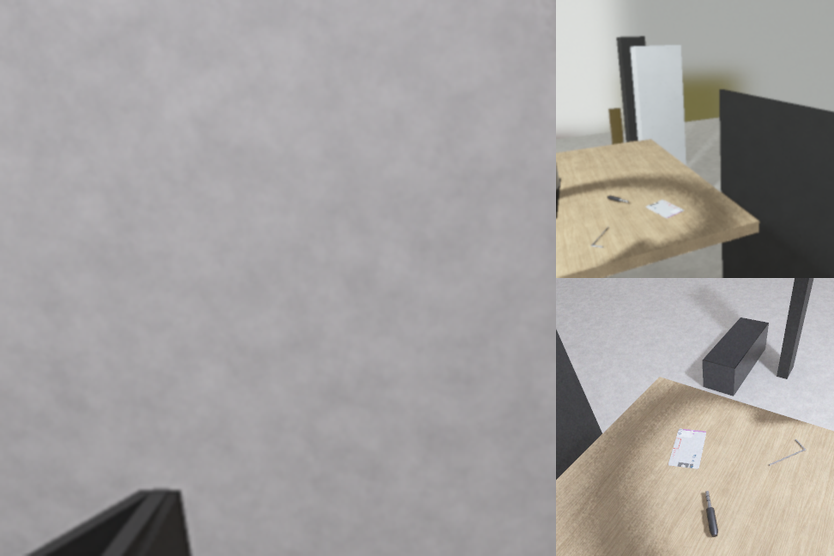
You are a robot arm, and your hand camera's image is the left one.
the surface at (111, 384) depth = 1.28 m
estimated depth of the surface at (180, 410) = 1.27 m
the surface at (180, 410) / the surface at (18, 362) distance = 0.24 m
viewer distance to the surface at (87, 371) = 1.28 m
